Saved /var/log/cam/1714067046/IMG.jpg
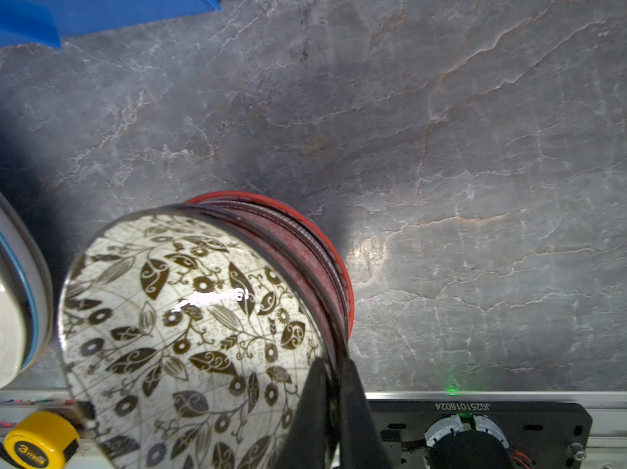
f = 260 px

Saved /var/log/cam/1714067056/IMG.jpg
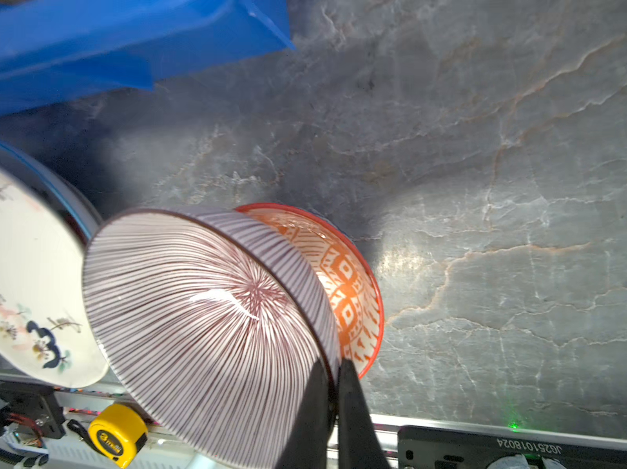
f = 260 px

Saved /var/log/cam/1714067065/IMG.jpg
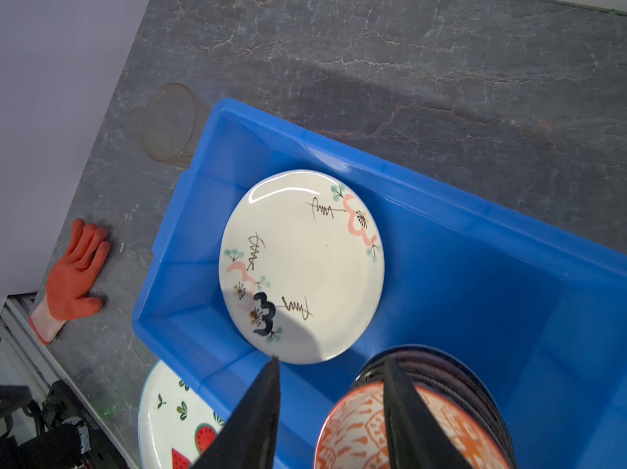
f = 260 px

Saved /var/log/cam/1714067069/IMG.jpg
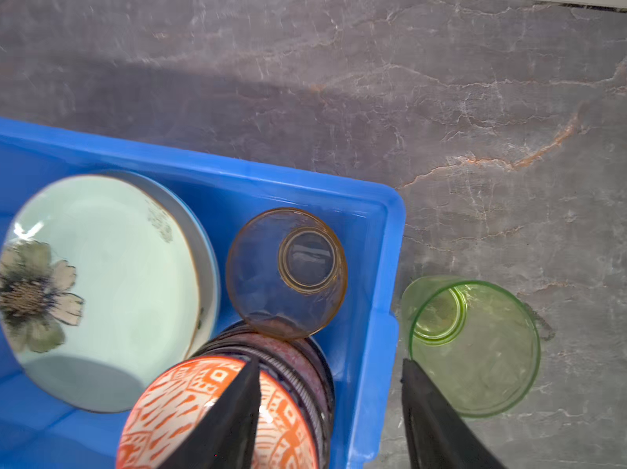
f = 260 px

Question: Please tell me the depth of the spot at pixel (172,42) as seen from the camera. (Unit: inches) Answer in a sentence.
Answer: It's about 11.6 inches away.

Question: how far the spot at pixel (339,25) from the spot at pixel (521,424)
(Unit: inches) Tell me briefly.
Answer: 16.4 inches

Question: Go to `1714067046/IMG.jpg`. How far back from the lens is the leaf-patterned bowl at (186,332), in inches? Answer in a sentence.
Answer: That's 6.0 inches.

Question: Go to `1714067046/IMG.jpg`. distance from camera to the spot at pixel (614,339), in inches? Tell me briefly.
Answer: Maybe 7.2 inches.

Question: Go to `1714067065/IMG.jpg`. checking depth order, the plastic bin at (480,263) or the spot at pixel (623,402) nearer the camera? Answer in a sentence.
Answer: The spot at pixel (623,402) is the nearer one.

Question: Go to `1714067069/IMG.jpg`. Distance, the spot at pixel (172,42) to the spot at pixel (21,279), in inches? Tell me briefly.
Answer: approx 10.5 inches

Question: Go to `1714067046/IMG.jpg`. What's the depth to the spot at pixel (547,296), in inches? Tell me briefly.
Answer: Estimated at 7.1 inches.

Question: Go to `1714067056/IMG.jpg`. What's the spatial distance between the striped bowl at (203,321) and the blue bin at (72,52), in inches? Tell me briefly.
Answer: About 4.7 inches apart.

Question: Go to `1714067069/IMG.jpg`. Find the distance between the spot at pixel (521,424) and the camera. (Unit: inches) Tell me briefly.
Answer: Looks like 9.7 inches.

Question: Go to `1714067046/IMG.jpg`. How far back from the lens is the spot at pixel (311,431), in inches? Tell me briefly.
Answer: Maybe 2.6 inches.

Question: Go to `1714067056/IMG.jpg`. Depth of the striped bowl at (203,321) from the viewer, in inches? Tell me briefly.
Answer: Somewhere near 5.9 inches.

